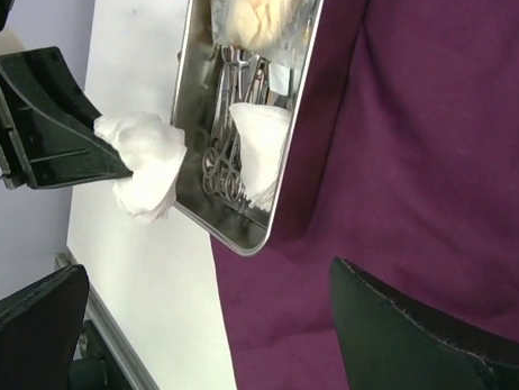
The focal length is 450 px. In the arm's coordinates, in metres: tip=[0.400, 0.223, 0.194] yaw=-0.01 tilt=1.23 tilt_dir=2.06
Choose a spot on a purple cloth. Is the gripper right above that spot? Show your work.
Purple cloth: pixel (451, 188)
Going straight down, the gripper lands at: (438, 262)
Offset right in the image ≈ 0.009 m
Offset up in the image ≈ 0.040 m
Image right, in the arm's axes = (cos(yaw), sin(yaw)) = (cos(-0.01), sin(-0.01)) = (1.000, -0.010)
Image up, in the arm's axes = (-sin(yaw), cos(yaw)) = (0.010, 1.000)
Move = offset right × image right + offset up × image up = 0.009 × (1.000, -0.010) + 0.040 × (0.010, 1.000) = (0.009, 0.040) m
New position = tip + move = (0.400, 0.223) + (0.009, 0.040) = (0.409, 0.263) m
Distance to move = √(0.009² + 0.040²) = 0.041 m
Lined up (within 0.02 m)? 0.041 ≥ 0.02, so no
